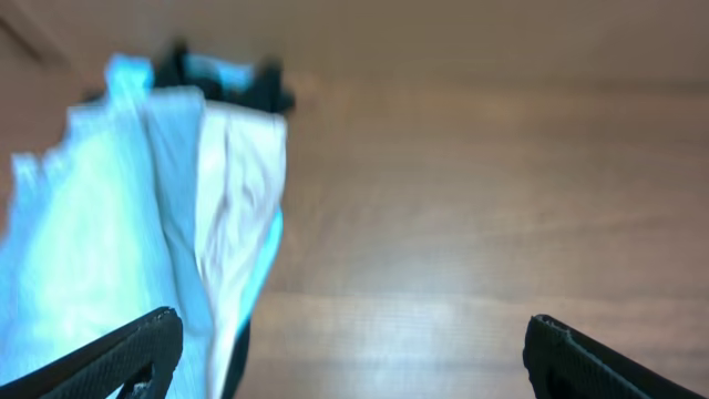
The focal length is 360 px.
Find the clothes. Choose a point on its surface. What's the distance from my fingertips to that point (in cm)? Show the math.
Where the fingertips would meet: at (352, 327), depth ≈ 9.5 cm
Clothes: at (133, 222), depth ≈ 39.6 cm
Forward = object depth - fingertip depth = 39.6 - 9.5 = 30.1 cm
Right of the fingertips ≈ -24.6 cm
Down from the fingertips ≈ -1.0 cm
Straight-line distance = √(forward² + right² + down²) = √(30.1² + (-24.6)² + (-1.0)²) = 38.9 cm
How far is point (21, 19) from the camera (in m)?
0.52
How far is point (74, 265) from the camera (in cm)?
37.1
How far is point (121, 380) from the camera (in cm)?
7.2
